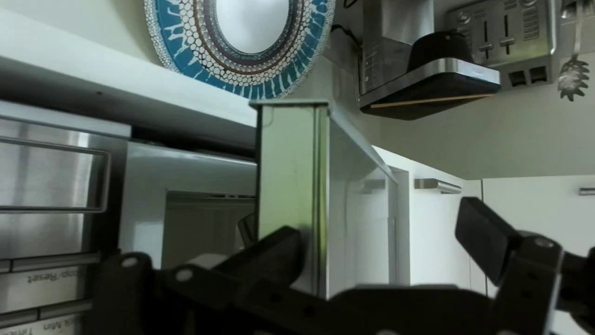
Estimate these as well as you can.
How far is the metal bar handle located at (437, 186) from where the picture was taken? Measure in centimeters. The depth is 50.8 centimeters.
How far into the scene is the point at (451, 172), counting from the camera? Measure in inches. I'd estimate 45.9 inches.
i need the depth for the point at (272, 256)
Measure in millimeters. Around 113 millimeters.
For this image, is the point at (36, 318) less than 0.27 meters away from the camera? yes
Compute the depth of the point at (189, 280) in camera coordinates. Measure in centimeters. Depth: 9.5 centimeters.
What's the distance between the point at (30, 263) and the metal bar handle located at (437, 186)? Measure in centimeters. 48.5 centimeters or so.
